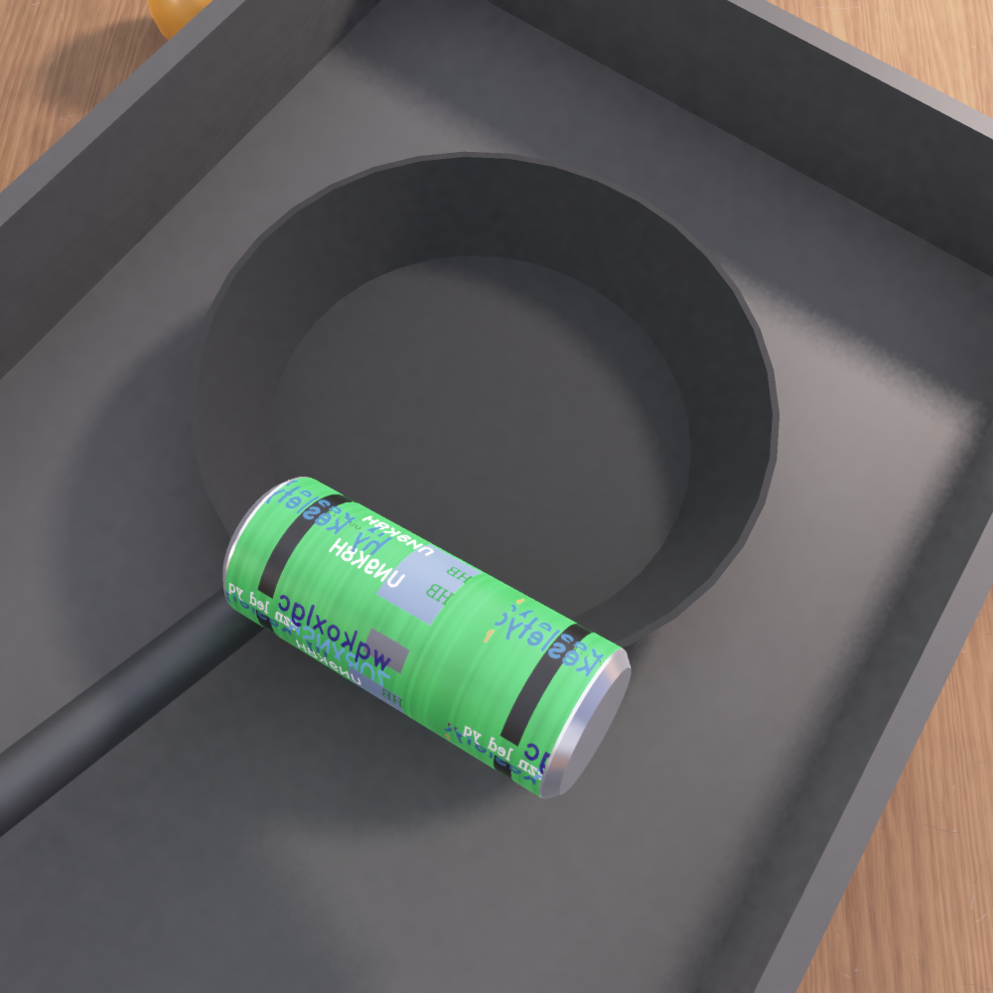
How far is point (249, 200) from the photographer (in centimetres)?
53.0

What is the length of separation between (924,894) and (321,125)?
1.453ft

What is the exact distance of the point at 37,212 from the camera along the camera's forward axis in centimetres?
44.2

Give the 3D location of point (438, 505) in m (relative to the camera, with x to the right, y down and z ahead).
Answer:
(-0.025, 0.004, 0.469)

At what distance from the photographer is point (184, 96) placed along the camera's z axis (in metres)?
0.48

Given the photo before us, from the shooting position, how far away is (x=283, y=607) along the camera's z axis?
358 millimetres

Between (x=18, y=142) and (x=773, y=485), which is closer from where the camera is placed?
(x=773, y=485)

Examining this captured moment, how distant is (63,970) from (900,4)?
2.072ft

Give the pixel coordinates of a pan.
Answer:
(467, 408)

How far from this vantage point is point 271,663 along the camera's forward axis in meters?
0.44

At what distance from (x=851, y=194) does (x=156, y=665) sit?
40.4cm

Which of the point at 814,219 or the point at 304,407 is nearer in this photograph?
the point at 304,407

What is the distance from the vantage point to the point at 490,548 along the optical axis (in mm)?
463

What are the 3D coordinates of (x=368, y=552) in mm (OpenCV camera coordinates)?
(-41, 18, 354)

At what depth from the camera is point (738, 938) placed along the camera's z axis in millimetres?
392

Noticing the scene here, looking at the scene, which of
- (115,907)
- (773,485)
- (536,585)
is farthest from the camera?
(773,485)

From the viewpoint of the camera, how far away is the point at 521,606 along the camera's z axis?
0.35m

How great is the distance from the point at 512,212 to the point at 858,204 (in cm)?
18.3
